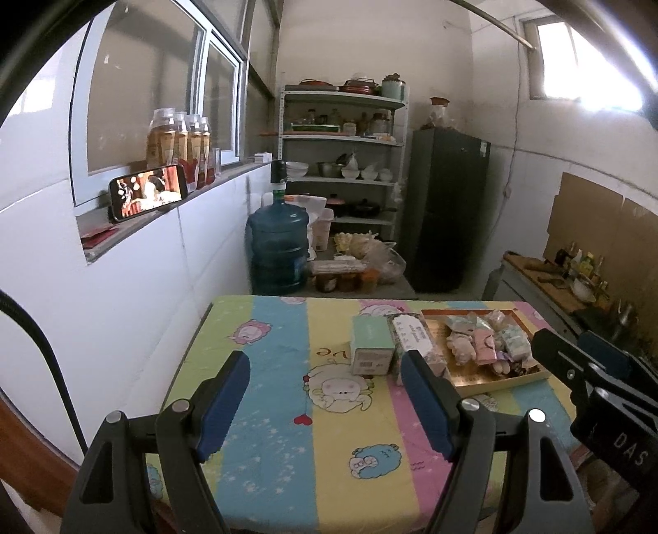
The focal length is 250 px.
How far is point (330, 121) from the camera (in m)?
1.873
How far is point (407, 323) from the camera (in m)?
0.459
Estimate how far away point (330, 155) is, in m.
2.036
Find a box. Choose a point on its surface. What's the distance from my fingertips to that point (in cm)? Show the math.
Where the fingertips would meet: at (326, 352), depth: about 13.1 cm
Box: at (371, 345), depth: about 39.5 cm
Ahead = object depth - fingertip depth = 39.5 - 13.1 = 26.4 cm
Right of the fingertips: about 7.2 cm
Down from the fingertips: about 5.9 cm
Total distance = sqrt(ahead^2 + right^2 + down^2) = sqrt(26.4^2 + 7.2^2 + 5.9^2) = 28.0 cm
